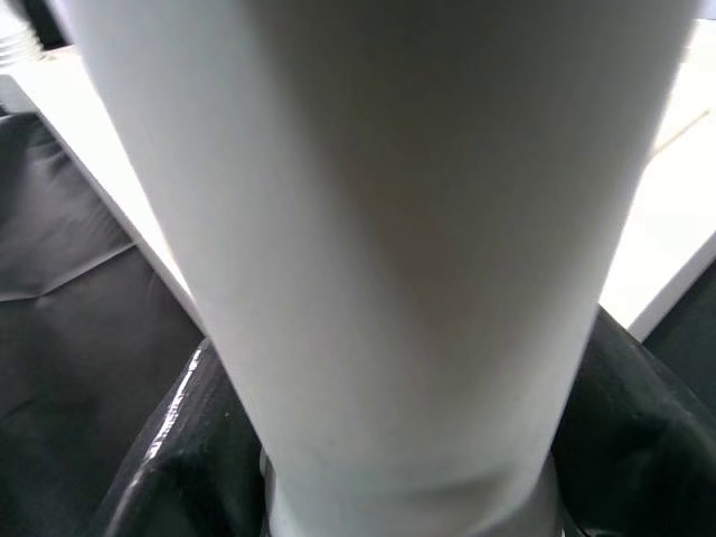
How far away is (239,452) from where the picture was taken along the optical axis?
60 mm

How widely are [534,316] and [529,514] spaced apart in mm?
27

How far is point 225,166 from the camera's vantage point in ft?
0.16

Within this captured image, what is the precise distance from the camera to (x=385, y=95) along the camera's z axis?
0.04 meters

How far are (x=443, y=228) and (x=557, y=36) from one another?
0.02m

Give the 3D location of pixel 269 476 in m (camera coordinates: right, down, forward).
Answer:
(-0.012, 0.030, 0.063)

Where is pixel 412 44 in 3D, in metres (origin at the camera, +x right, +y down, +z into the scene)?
(0.005, -0.019, 0.039)

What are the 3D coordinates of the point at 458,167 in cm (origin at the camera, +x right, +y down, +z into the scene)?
(1.0, -1.0, 4.6)

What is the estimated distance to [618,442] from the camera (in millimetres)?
58

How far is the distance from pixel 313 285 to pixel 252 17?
0.090ft

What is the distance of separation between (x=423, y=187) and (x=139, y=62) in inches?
1.17

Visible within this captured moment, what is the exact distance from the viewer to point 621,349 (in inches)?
2.48

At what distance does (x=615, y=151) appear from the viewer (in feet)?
0.16

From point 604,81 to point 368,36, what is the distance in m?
0.02

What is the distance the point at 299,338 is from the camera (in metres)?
0.06

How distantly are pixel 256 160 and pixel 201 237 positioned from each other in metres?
0.01

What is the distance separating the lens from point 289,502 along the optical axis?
62mm

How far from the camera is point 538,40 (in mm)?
40
